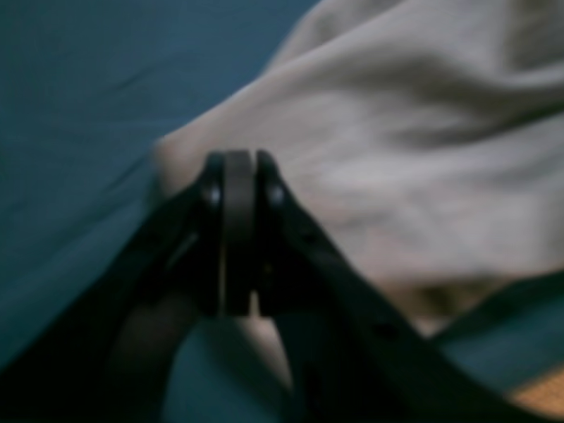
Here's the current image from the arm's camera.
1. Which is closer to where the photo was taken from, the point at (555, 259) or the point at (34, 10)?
the point at (555, 259)
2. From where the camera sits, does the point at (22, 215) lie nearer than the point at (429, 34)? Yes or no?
no
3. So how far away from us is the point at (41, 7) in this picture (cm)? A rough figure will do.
22 centimetres
